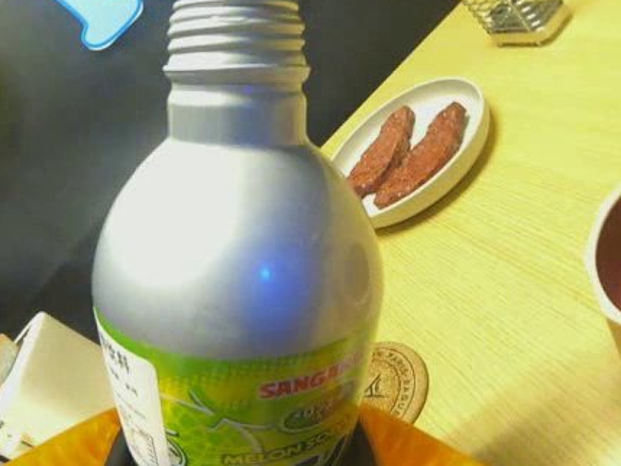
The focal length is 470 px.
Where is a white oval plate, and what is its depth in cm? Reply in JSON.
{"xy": [416, 148], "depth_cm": 46.7}
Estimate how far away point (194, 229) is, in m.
0.081
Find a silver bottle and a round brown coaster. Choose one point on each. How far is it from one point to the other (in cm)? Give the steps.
Silver bottle: pixel (236, 261), depth ~ 7.9 cm
Round brown coaster: pixel (400, 379), depth ~ 29.3 cm
Gap across the image ~ 15.7 cm
Depth gap = 29.3 - 7.9 = 21.4 cm
Straight-line distance = sqrt(gap across the image**2 + depth gap**2) = sqrt(15.7**2 + 21.4**2) = 26.5 cm
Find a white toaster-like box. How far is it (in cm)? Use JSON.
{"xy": [41, 387], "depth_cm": 40.8}
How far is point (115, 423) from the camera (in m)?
0.127
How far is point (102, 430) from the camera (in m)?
0.122
